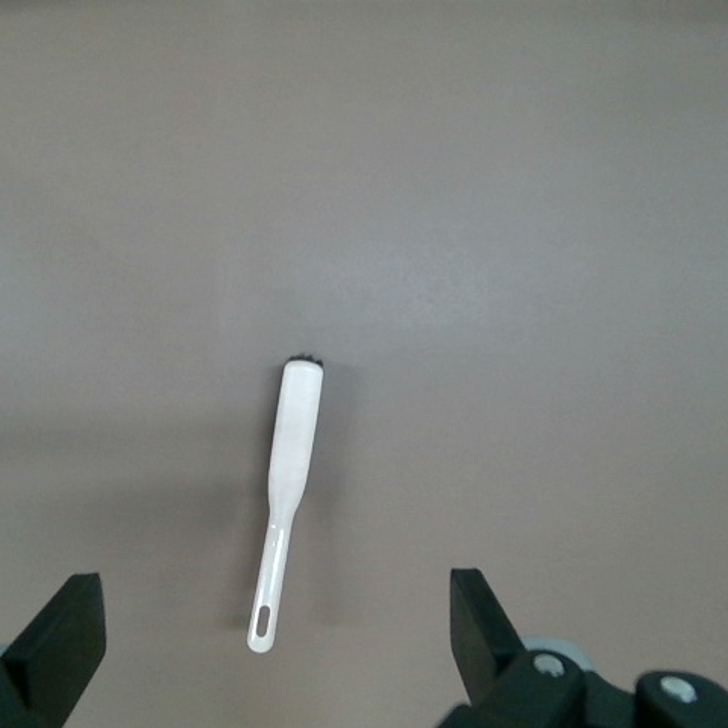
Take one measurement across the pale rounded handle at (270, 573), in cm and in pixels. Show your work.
Physical size ~ 12.6 cm
Edges: (258, 651), (279, 525)
Size in pixels = sqrt((279 - 258)**2 + (651 - 525)**2) = 128 px
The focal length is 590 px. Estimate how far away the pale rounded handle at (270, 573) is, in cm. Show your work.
Distance = focal length * physical size / size in pixels = 590 * 12.6 / 128 = 58.1 cm
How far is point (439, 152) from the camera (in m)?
0.60
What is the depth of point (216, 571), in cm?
63.7
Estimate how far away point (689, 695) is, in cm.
9.7
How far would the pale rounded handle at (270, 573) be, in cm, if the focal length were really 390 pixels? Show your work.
Distance = focal length * physical size / size in pixels = 390 * 12.6 / 128 = 38.4 cm
